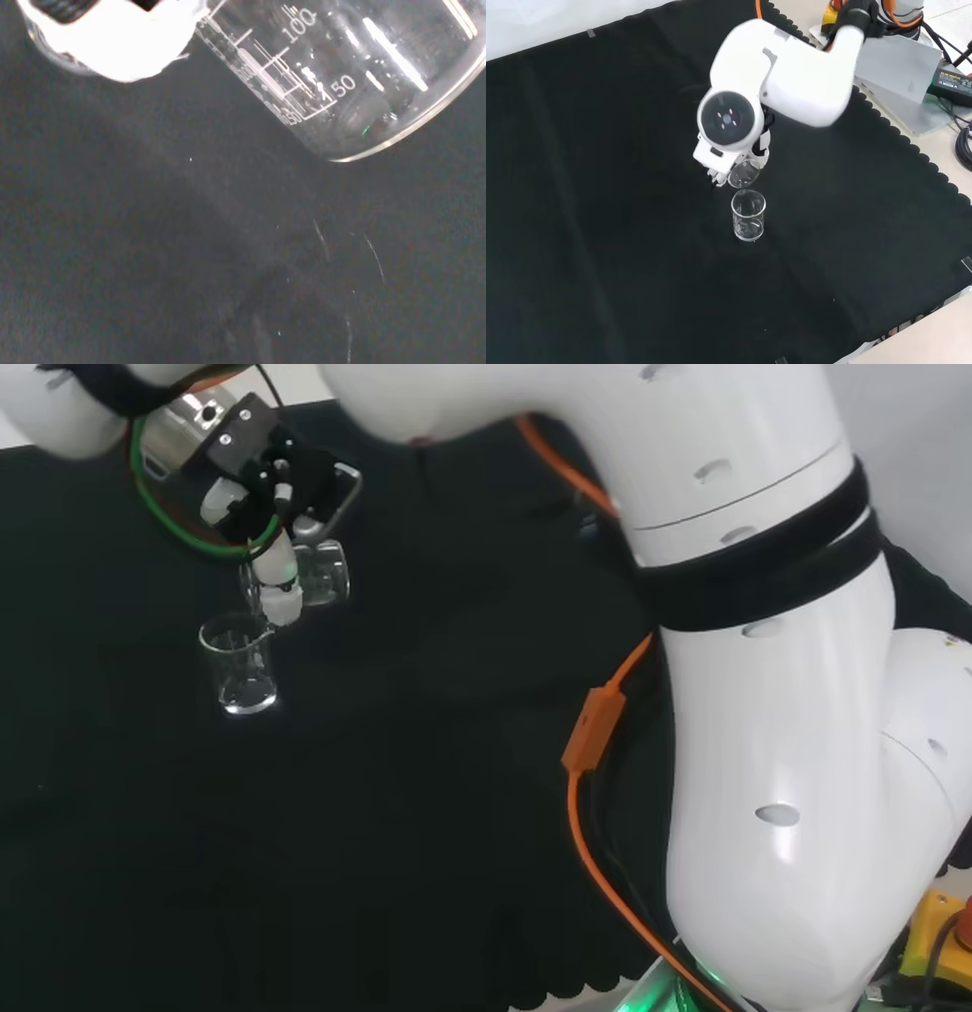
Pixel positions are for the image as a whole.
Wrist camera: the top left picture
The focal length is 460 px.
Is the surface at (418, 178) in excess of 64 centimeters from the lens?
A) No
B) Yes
A
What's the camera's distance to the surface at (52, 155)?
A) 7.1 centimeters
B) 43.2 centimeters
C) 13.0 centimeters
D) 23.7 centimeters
D
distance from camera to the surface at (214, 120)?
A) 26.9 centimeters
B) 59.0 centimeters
A
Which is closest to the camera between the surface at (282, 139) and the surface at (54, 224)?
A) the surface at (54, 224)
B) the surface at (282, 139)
A
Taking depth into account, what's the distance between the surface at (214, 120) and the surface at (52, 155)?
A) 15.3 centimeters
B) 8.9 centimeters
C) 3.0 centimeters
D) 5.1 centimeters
B
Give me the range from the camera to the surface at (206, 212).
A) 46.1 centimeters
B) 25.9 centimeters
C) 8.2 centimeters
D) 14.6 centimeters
B
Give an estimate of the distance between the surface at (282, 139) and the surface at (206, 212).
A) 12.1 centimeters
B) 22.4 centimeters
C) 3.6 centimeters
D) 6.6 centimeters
D
